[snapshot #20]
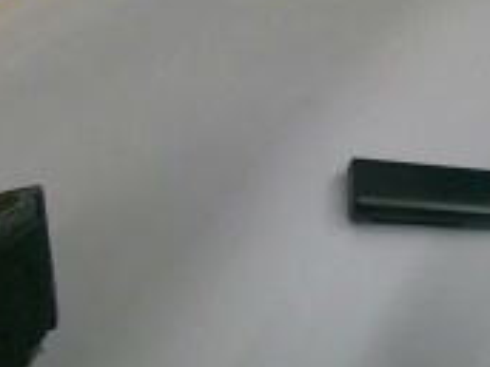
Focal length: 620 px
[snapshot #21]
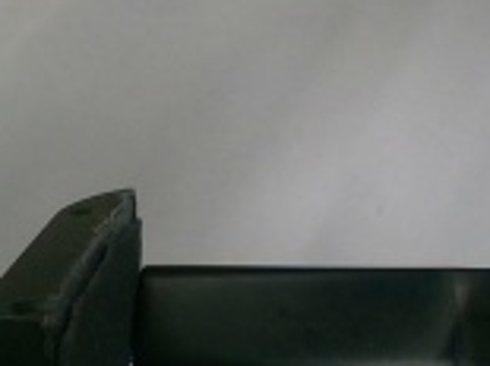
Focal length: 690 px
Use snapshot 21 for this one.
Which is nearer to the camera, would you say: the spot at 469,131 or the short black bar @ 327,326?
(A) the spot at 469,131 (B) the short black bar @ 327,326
B
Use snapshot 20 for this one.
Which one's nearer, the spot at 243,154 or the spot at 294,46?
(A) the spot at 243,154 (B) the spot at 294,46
A
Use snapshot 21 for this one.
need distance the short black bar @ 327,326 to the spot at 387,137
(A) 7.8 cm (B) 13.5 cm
B
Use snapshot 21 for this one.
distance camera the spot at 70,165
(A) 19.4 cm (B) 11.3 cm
A
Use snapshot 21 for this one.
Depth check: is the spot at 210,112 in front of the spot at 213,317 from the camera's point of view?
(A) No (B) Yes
A
